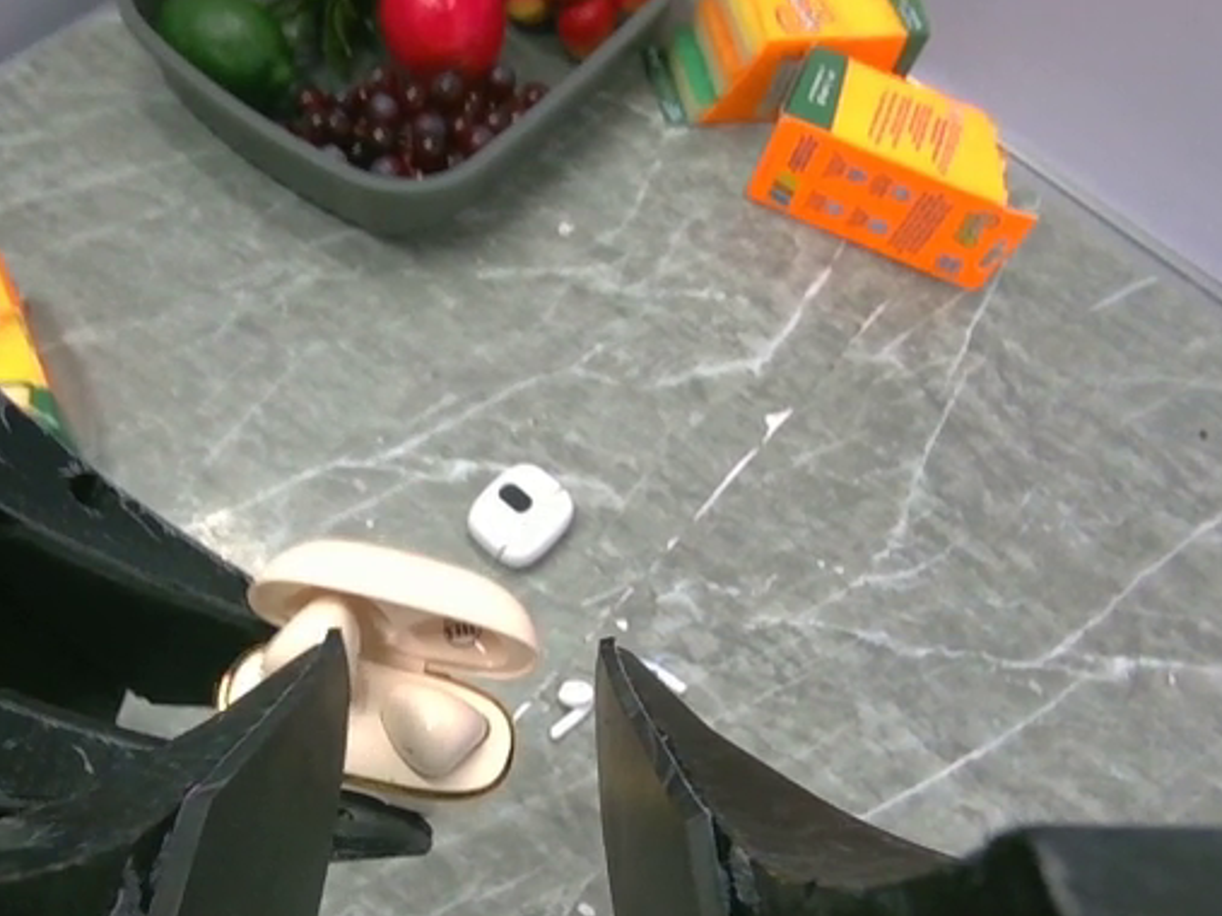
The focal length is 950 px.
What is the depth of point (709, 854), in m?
0.073
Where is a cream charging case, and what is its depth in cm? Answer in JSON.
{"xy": [463, 625], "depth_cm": 16.8}
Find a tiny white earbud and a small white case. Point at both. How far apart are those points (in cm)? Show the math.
Tiny white earbud: pixel (572, 697), depth ≈ 47.2 cm
Small white case: pixel (519, 517), depth ≈ 48.8 cm
Offset across the image ≈ 9.4 cm
Depth offset = 48.8 − 47.2 = 1.6 cm
Straight-line distance = √(offset across the image² + depth offset²) = √(9.4² + 1.6²) = 9.5 cm
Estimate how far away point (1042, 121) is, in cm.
65.4
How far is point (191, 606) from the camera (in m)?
0.174
